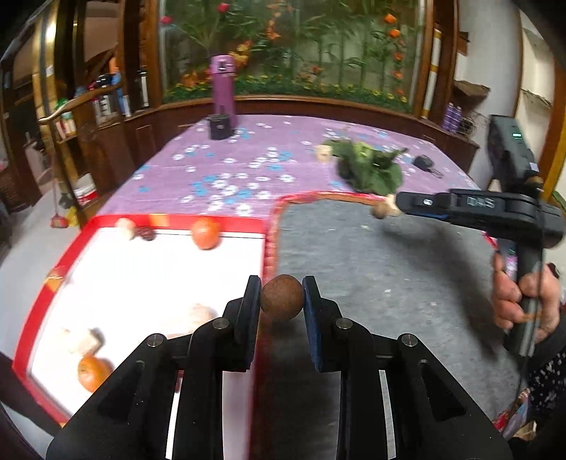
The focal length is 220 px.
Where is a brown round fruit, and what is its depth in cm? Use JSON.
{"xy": [282, 298], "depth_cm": 10.7}
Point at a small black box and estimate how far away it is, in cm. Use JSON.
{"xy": [219, 127], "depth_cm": 49.3}
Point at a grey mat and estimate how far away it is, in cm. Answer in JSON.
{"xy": [389, 276], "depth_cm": 21.8}
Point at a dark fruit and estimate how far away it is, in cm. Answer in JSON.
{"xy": [145, 233], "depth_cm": 23.9}
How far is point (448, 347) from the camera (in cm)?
14.8
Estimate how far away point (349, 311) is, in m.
0.187
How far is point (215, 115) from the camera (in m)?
0.491
